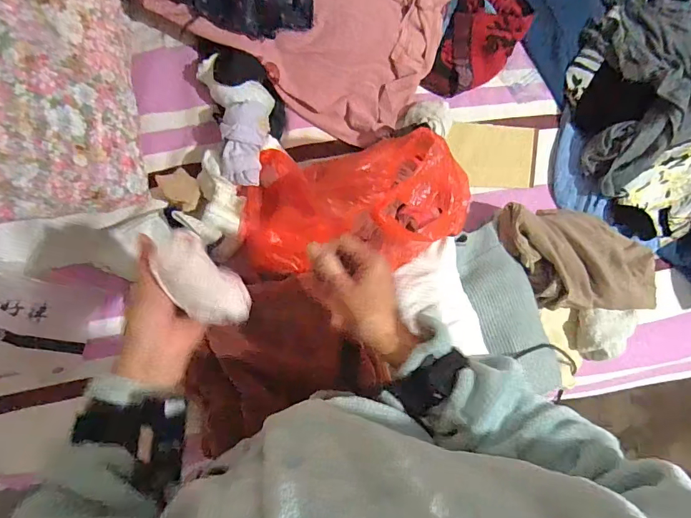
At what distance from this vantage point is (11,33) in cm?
46.0

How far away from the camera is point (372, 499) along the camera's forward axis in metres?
0.22

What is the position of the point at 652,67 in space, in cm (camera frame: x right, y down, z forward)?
(46.1, -28.7, 62.6)

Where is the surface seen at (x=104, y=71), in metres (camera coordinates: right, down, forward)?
(-0.269, -0.209, 0.507)

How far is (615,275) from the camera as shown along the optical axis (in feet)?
1.98

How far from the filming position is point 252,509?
22.0cm

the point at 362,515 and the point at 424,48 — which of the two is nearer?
the point at 362,515

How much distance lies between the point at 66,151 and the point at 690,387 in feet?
6.41

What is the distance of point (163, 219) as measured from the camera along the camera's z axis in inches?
24.02

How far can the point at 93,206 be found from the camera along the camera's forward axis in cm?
51.8

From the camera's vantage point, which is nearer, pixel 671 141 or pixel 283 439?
pixel 283 439

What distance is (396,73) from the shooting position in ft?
2.12

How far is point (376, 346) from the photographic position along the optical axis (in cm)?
37.9

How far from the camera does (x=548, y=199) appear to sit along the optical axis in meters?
0.71

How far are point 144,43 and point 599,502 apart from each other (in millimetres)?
708

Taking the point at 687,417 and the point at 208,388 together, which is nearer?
the point at 208,388

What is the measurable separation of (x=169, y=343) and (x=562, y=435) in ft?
1.13

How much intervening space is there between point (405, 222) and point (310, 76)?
248 mm

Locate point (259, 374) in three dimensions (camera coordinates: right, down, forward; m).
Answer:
(-0.109, 0.149, 0.543)

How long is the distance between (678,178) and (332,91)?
56.6 centimetres

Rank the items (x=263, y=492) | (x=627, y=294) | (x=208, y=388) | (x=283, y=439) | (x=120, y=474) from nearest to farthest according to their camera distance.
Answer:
(x=263, y=492) < (x=283, y=439) < (x=120, y=474) < (x=208, y=388) < (x=627, y=294)

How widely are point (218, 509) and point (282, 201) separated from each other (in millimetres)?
420

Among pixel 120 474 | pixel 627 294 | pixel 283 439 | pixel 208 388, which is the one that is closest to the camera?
pixel 283 439
